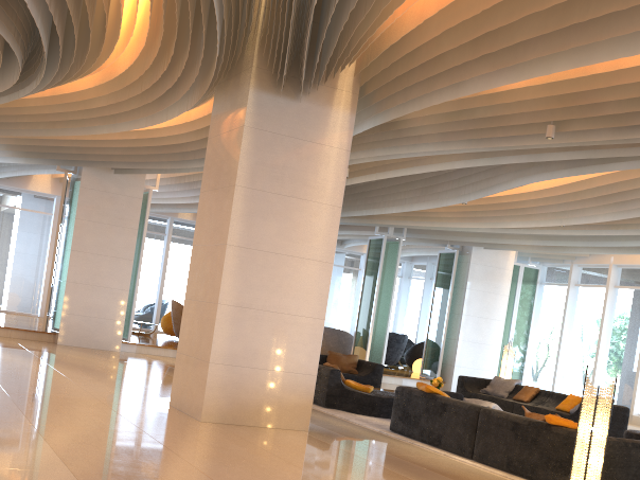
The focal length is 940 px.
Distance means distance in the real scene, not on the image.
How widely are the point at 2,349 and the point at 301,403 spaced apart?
7212mm

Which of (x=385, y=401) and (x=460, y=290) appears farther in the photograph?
(x=460, y=290)

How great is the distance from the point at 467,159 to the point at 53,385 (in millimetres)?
5929

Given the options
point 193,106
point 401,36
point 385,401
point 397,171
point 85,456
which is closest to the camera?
point 85,456

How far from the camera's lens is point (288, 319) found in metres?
10.2

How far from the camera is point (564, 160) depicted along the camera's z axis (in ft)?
39.1

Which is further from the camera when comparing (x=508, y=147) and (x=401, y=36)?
(x=508, y=147)

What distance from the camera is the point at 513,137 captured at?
1074 centimetres

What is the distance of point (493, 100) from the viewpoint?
1041 centimetres

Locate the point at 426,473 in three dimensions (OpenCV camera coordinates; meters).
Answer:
(0.97, 2.12, 8.38)

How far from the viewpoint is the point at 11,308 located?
83.7ft

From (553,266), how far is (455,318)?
3.11 metres

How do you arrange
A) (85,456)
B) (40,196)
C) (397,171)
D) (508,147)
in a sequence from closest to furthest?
(85,456), (508,147), (397,171), (40,196)

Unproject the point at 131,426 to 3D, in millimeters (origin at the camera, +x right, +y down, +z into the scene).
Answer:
(-1752, 1732, 8656)

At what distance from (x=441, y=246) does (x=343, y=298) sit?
6691mm

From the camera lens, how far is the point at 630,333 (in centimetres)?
2081

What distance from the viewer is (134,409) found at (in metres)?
9.95

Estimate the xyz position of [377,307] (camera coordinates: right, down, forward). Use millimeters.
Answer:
(1380, 1620, 22383)

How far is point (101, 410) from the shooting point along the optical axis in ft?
31.1

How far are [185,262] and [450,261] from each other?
8460 mm

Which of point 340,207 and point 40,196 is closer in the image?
point 340,207

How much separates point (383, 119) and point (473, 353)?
12849mm

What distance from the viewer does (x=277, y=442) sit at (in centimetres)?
900
